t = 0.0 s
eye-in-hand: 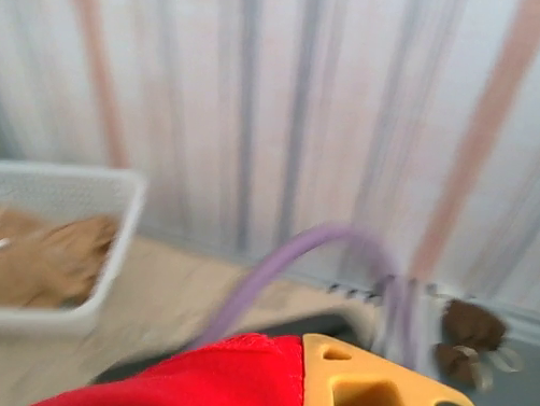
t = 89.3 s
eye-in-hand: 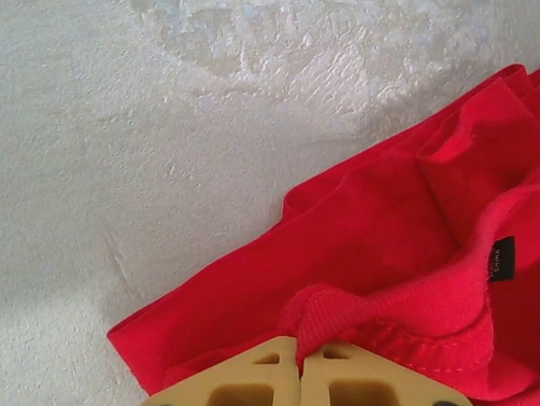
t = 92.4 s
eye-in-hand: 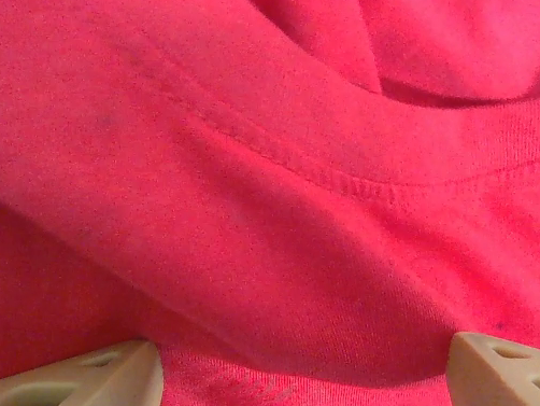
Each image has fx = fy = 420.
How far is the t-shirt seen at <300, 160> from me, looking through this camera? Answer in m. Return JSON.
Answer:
{"estimate_m": 0.09}
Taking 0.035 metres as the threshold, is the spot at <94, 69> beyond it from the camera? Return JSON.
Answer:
{"estimate": true}
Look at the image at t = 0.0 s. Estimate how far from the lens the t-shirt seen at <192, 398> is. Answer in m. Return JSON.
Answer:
{"estimate_m": 0.07}
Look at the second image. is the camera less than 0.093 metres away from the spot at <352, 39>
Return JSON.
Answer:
{"estimate": false}
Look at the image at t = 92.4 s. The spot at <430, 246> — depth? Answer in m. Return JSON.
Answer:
{"estimate_m": 0.10}
